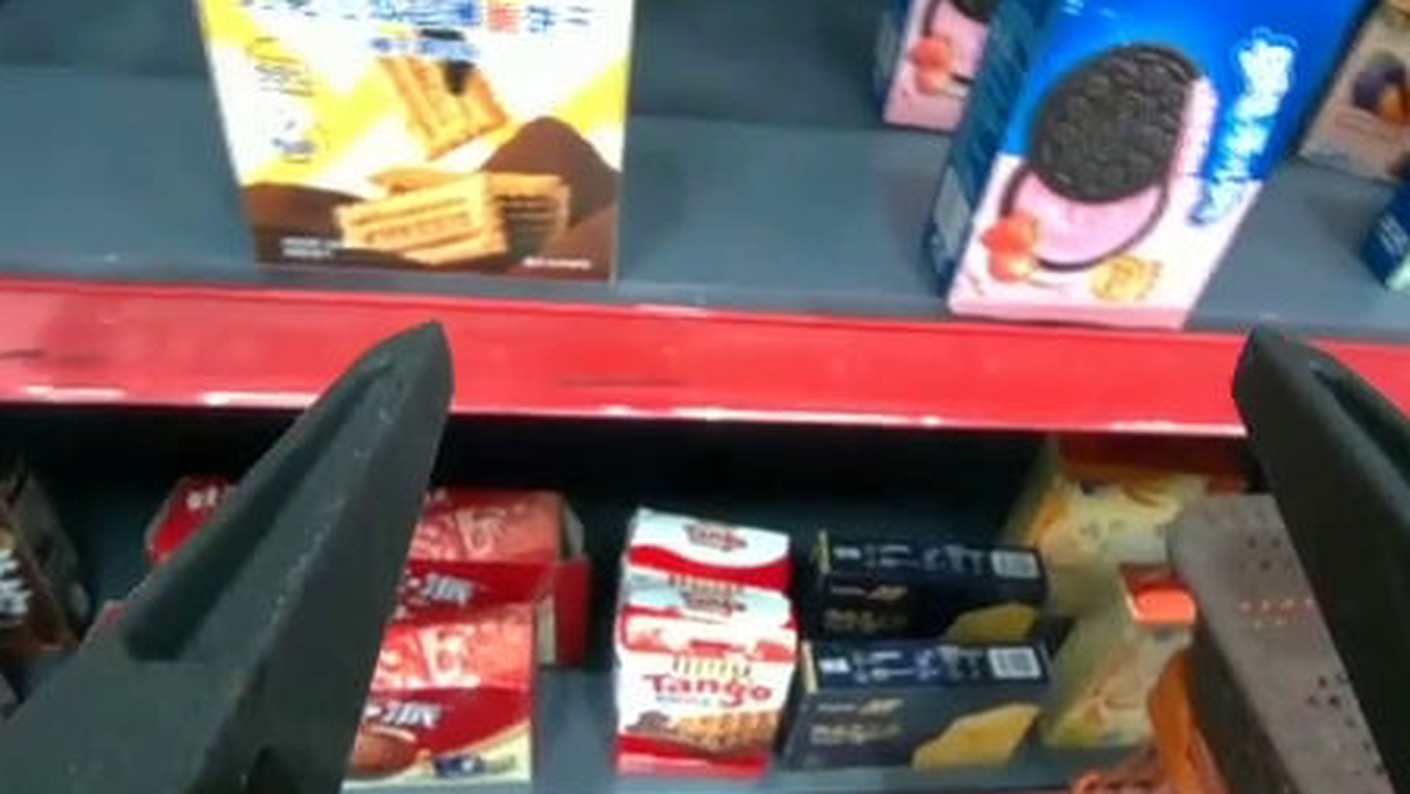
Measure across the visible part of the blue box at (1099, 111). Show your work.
Actual size ≈ 10.6 cm
Edges: (981, 73), (1270, 168)
Size in pixels = √((1270 − 981)² + (168 − 73)²) = 304 px
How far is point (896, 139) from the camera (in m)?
0.49
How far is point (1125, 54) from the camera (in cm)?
32.2
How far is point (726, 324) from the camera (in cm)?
37.4
